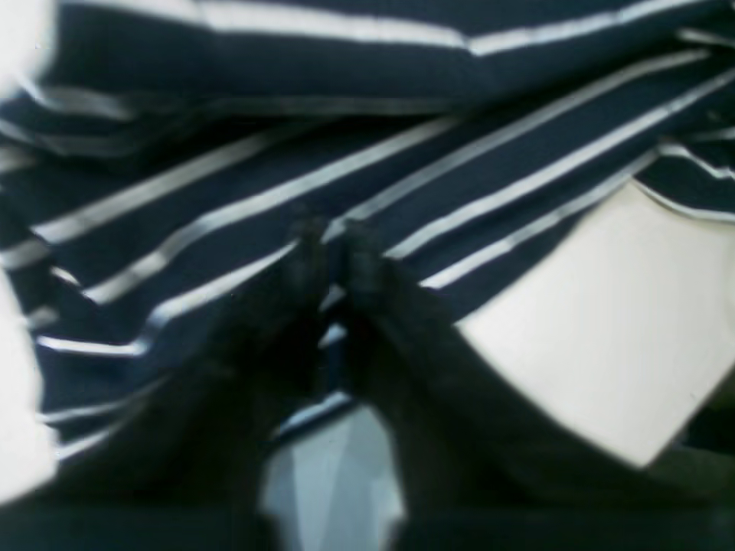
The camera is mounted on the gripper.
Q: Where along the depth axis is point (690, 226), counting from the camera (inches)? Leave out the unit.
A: 9.6
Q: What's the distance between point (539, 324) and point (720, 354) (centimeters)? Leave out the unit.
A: 11.4
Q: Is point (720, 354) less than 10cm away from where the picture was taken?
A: no
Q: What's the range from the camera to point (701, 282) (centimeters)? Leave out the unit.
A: 24.3
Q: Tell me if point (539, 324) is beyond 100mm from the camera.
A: yes
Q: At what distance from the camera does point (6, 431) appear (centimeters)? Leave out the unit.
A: 15.3
